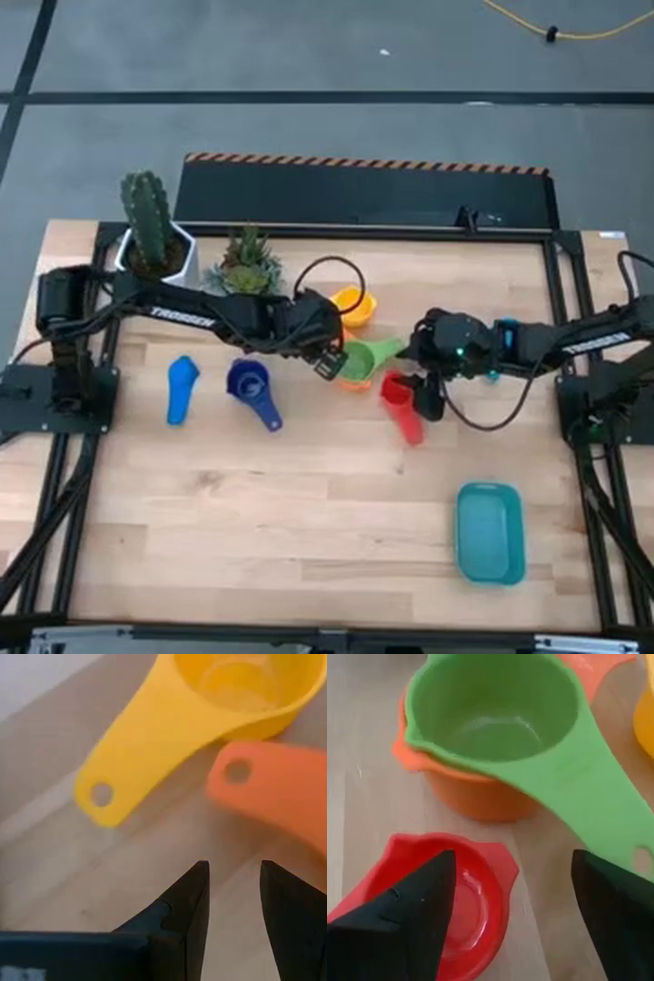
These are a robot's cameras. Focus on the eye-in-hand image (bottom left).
1. Taking depth into account, what's the distance between the yellow cup at pixel x=230, y=691 and the point at x=26, y=770 (centimeters)?
11.9 centimetres
2. Compare the point at x=140, y=850 with the point at x=318, y=795: which one is closer to the camera?
the point at x=318, y=795
3. From the camera, how far is the point at x=108, y=860 (centimeters)?
15.2 centimetres
